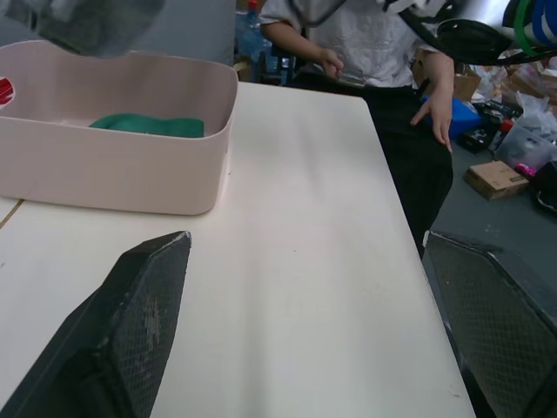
Operator: Does pixel (70, 343) or pixel (434, 249) sit farther from the camera? Tell me briefly.
Robot: Pixel (434, 249), by depth.
Operator: What's the straight distance from pixel (379, 91) over to pixel (353, 141)? Tell me briefly.
Robot: It's about 0.635 m.
Operator: Point to the person, then give the depth in meters.
Robot: (365, 43), 0.971 m
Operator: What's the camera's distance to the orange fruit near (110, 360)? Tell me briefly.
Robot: There isn't an orange fruit in this view.
